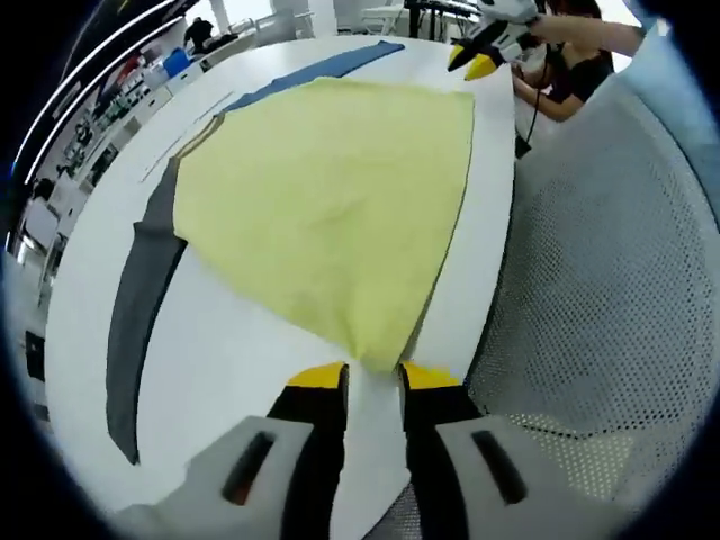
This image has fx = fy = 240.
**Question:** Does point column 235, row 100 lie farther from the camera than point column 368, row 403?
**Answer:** yep

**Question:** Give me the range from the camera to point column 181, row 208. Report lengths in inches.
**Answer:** Seen from the camera, point column 181, row 208 lies at a depth of 8.2 inches.

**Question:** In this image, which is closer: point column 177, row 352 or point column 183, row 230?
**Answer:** For point column 177, row 352 versus point column 183, row 230, closer to the camera is point column 177, row 352.

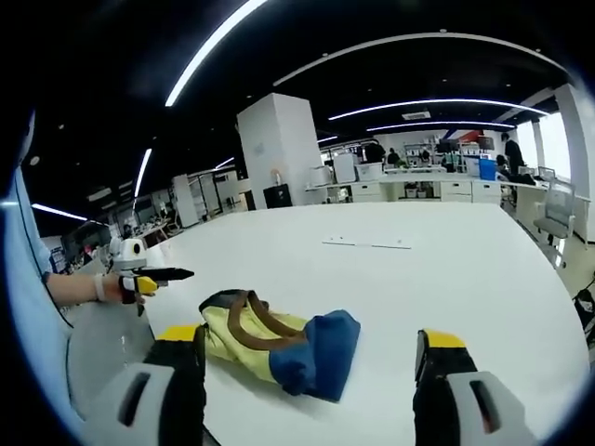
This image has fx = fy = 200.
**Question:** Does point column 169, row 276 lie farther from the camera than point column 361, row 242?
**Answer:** nope

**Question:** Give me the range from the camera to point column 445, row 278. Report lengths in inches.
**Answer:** Seen from the camera, point column 445, row 278 lies at a depth of 12.8 inches.

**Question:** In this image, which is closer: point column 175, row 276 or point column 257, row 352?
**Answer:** For point column 175, row 276 versus point column 257, row 352, closer to the camera is point column 257, row 352.

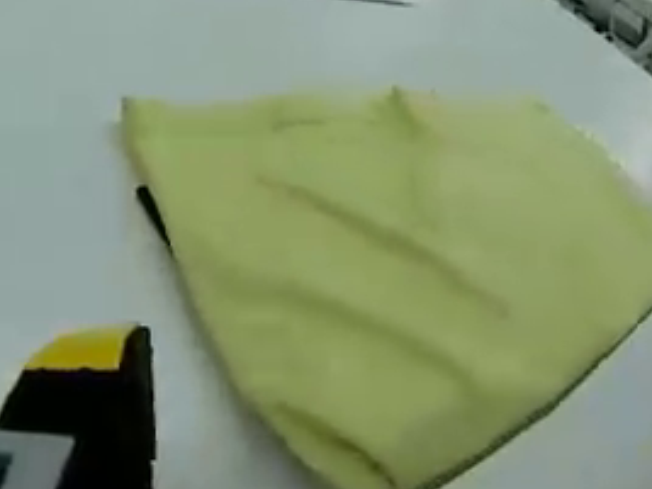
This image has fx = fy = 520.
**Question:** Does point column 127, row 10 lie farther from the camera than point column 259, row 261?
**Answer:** yep

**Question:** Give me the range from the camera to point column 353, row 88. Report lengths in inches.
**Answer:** Seen from the camera, point column 353, row 88 lies at a depth of 13.5 inches.

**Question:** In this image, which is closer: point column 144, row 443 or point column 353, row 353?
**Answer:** For point column 144, row 443 versus point column 353, row 353, closer to the camera is point column 144, row 443.

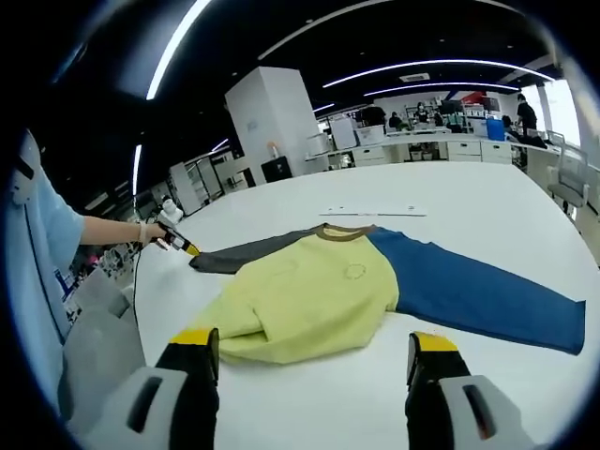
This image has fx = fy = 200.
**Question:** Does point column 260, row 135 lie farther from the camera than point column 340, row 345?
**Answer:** yep

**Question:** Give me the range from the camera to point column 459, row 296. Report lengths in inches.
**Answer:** Seen from the camera, point column 459, row 296 lies at a depth of 7.4 inches.

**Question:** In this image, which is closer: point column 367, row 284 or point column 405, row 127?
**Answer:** For point column 367, row 284 versus point column 405, row 127, closer to the camera is point column 367, row 284.

